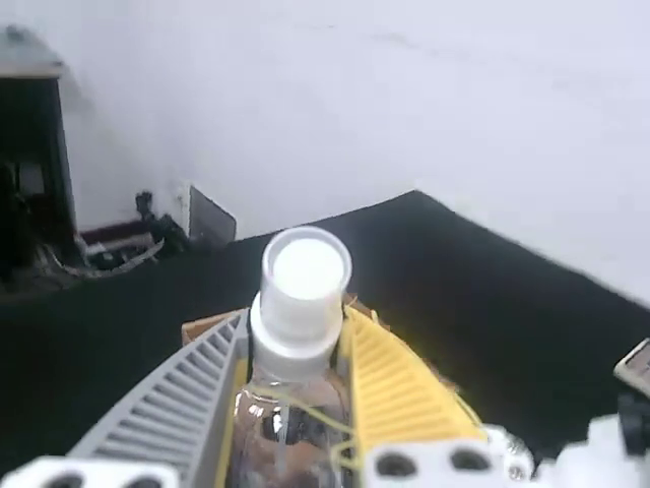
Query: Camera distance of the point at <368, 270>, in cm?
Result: Seen from the camera, the point at <368, 270> lies at a depth of 59.1 cm.
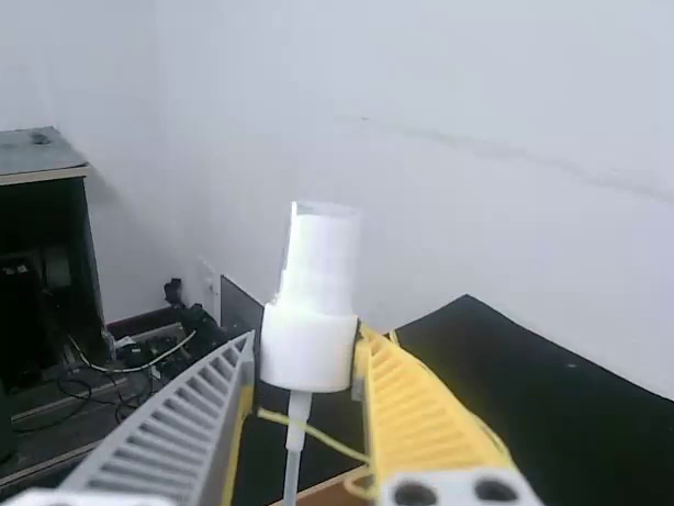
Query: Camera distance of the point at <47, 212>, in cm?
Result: Seen from the camera, the point at <47, 212> lies at a depth of 156.5 cm.
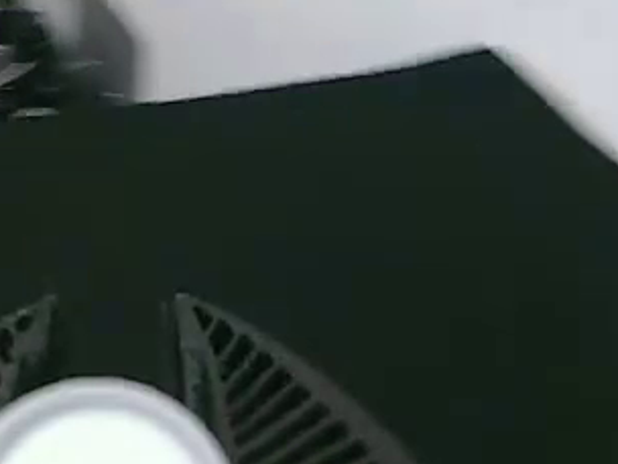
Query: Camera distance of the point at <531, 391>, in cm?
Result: Seen from the camera, the point at <531, 391> lies at a depth of 36.6 cm.
